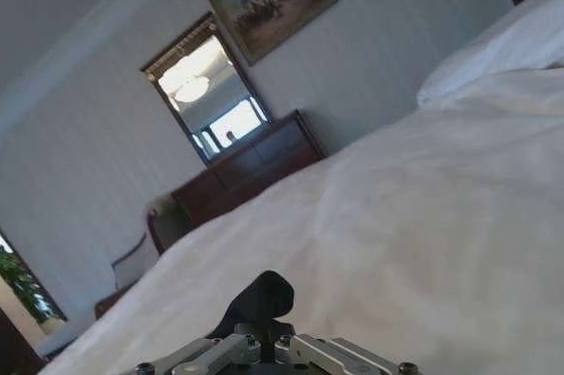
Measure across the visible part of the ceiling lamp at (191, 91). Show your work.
Actual size: about 28.2 cm
Edge pixels: (182, 101), (206, 77)
Size in the image = sqrt((206 - 182)^2 + (101 - 77)^2) = 34 px
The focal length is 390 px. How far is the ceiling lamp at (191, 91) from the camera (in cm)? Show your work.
Depth = focal length * actual size / size in the image = 390 * 28.2 / 34 = 323.5 cm
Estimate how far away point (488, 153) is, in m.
0.385
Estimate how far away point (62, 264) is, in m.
4.080
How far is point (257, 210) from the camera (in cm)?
100.7
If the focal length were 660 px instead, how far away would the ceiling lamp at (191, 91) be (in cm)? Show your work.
Depth = focal length * actual size / size in the image = 660 * 28.2 / 34 = 547.4 cm
